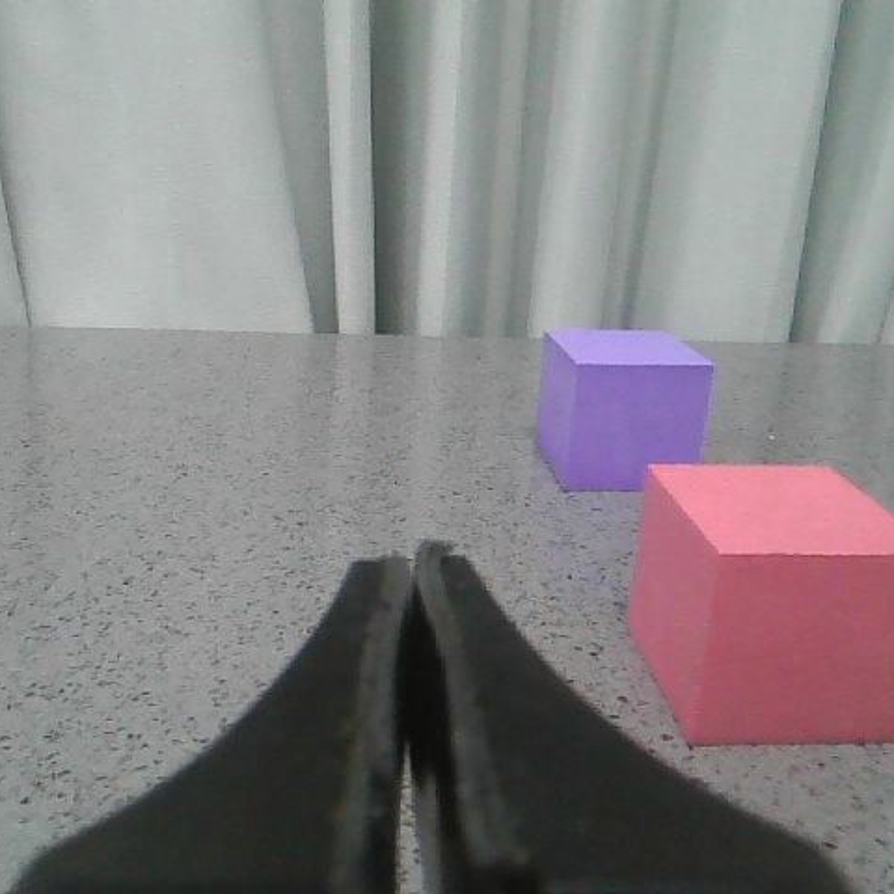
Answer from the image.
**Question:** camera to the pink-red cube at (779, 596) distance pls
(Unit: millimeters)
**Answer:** 238mm

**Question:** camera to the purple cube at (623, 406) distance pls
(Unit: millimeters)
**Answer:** 397mm

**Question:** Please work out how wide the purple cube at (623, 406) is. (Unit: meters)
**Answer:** 0.079m

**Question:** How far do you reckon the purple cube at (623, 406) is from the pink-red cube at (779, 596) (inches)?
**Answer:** 6.6in

